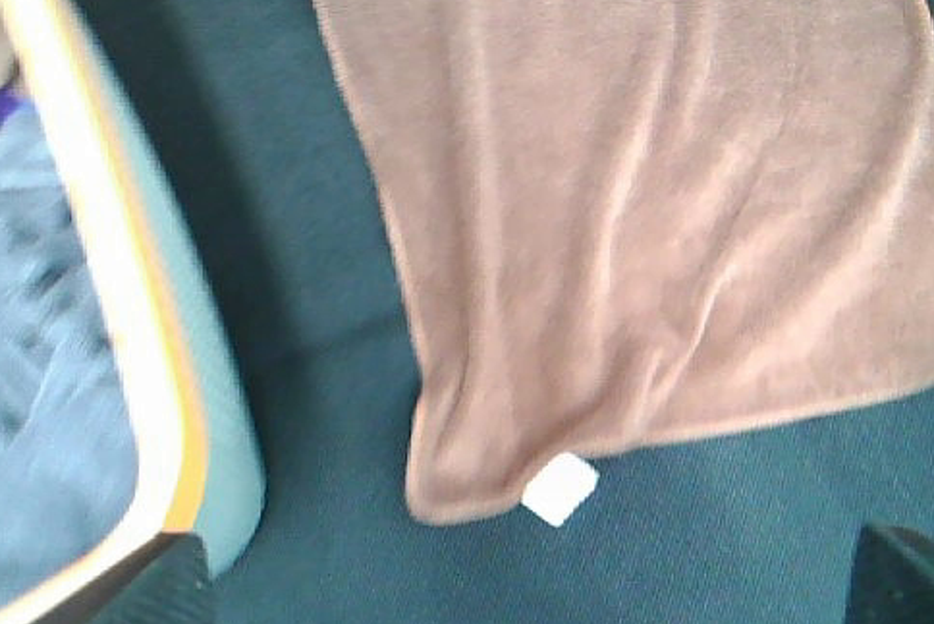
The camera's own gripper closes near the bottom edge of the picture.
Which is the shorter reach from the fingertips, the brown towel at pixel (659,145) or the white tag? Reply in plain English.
In the comparison of the brown towel at pixel (659,145) and the white tag, the gripper's nearest is the white tag.
